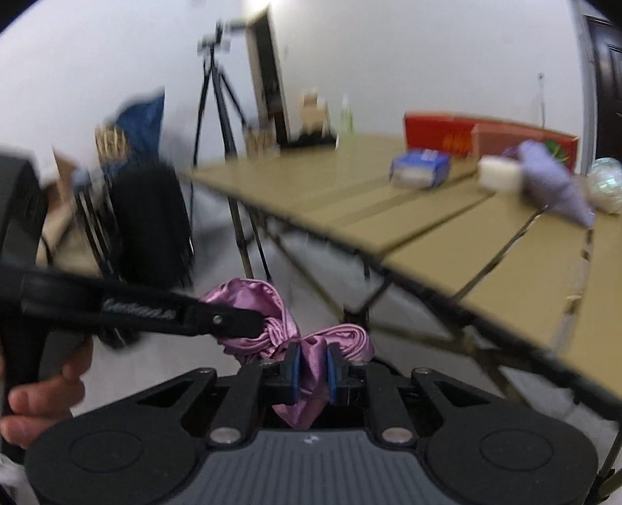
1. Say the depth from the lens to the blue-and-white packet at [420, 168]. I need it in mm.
It's roughly 294 millimeters from the lens.
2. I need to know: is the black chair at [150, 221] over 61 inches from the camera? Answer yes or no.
No
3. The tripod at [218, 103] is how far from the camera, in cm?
It's about 104.3 centimeters away.
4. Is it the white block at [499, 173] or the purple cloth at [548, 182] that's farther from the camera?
I'd go with the white block.
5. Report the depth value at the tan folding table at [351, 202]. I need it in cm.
The tan folding table at [351, 202] sits about 28.0 centimeters away.
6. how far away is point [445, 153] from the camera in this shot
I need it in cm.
It's about 47.0 centimeters away.
